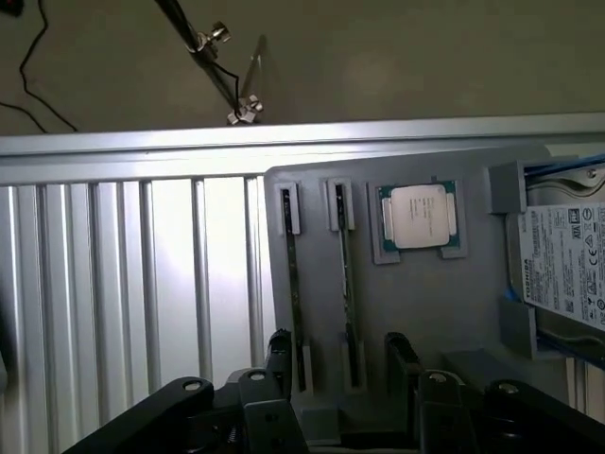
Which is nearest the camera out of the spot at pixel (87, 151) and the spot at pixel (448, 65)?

spot at pixel (87, 151)

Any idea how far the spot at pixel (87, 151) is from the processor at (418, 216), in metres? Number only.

0.245

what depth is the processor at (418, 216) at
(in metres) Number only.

0.250

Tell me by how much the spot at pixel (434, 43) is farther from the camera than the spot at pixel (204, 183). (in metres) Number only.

0.852

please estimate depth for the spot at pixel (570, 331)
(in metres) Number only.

0.201

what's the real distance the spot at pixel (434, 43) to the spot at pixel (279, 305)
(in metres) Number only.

1.151

